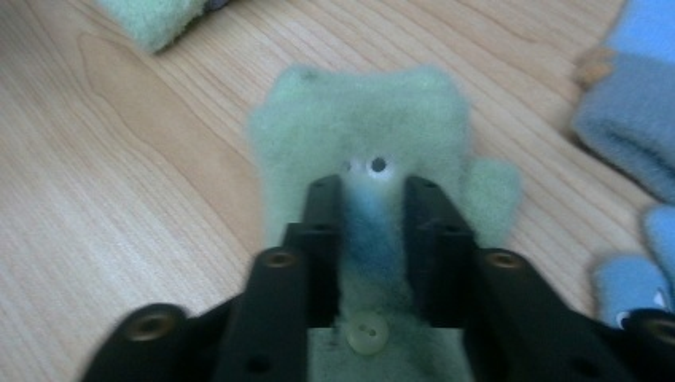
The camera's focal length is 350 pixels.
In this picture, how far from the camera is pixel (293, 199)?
9.5 centimeters
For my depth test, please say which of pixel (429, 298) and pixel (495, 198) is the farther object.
Pixel (495, 198)
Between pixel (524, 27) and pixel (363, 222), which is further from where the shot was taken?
Pixel (524, 27)
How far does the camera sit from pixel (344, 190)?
9.2 centimeters
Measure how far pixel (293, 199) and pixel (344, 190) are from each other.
1.4 centimeters
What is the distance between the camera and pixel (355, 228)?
8.9 centimeters
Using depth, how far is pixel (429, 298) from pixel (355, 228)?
2.7 centimeters
